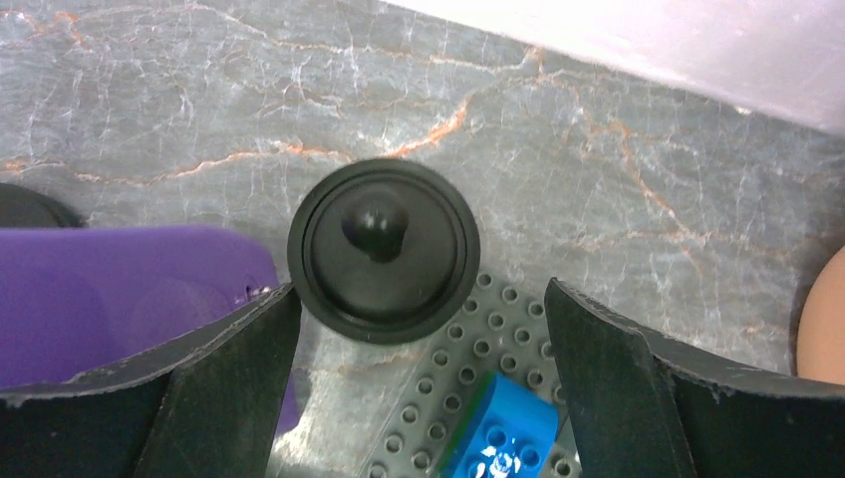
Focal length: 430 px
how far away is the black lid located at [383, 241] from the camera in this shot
110mm

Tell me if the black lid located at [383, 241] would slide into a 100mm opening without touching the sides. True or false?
true

